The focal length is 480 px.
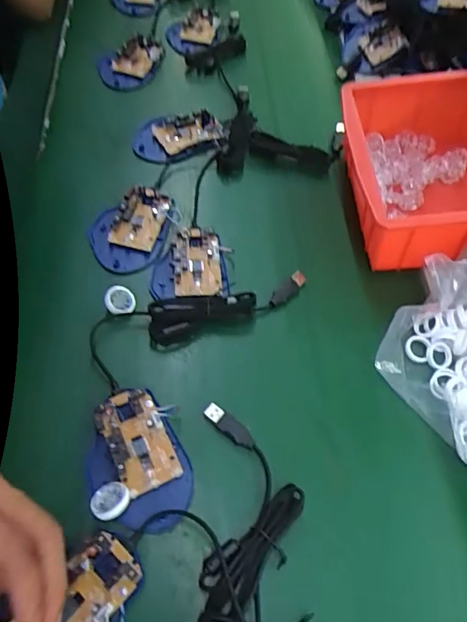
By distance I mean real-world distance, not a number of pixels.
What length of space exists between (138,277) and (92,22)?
54.4 centimetres

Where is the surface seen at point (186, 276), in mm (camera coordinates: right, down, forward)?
(-45, -33, 469)

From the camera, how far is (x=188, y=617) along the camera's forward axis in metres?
0.325

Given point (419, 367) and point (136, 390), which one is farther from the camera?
point (419, 367)

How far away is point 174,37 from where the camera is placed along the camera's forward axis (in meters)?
0.722

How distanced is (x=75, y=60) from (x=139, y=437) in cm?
57.7

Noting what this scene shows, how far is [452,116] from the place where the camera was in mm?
550

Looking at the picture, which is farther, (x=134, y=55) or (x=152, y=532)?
(x=134, y=55)

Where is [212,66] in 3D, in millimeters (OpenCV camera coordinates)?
(-30, -351, 691)

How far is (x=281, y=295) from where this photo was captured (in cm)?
46.9

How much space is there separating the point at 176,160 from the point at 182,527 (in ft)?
1.327

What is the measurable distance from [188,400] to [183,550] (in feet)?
0.371

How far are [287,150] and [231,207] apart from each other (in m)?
0.106

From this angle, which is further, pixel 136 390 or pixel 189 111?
pixel 189 111

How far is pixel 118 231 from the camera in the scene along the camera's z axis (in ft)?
1.614

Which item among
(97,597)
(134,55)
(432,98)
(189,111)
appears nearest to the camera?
(97,597)

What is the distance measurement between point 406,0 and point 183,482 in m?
0.704

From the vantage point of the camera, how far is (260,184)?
0.567 m

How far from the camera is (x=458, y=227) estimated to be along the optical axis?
43.2 cm

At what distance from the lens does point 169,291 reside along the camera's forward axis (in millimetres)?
464

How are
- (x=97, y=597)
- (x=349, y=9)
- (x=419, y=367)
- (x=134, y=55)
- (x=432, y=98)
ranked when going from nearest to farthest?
(x=97, y=597) < (x=419, y=367) < (x=432, y=98) < (x=134, y=55) < (x=349, y=9)

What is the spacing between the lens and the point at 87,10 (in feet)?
2.593

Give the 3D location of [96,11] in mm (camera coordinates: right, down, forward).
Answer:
(-225, -492, 789)
